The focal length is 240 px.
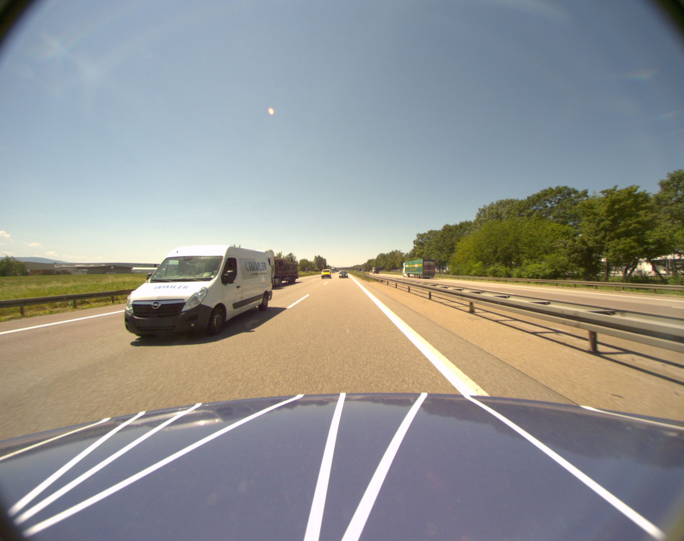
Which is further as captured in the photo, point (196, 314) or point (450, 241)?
point (450, 241)

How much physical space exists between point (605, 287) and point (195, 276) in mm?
34242

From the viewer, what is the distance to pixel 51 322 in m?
9.30

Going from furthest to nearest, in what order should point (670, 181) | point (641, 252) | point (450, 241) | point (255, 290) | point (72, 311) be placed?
point (450, 241) > point (670, 181) > point (641, 252) > point (72, 311) > point (255, 290)

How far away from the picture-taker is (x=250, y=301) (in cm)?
817

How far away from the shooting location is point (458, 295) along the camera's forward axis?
26.9 ft

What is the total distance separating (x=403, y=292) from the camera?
16792mm

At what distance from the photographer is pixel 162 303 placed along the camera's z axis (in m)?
5.57

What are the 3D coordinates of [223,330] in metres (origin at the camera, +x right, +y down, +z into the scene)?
(-3.20, 1.52, 6.43)

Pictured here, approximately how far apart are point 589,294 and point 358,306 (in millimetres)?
18618

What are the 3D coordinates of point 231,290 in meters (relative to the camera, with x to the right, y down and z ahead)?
(-3.23, 0.50, 6.95)

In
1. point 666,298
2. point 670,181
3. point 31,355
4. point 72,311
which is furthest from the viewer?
point 670,181

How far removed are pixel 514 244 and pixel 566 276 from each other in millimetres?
9265

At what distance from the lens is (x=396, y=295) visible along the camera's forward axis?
48.3 feet

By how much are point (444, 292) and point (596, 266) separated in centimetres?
2694

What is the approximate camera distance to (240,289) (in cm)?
748

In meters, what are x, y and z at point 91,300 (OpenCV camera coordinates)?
(-13.36, 1.44, 12.76)

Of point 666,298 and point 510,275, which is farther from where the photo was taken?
point 510,275

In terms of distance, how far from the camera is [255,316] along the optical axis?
361 inches

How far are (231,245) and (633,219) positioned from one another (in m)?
48.1

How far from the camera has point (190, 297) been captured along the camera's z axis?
18.8 ft

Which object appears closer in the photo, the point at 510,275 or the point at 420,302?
the point at 420,302

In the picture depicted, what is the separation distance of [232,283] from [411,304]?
7705 mm
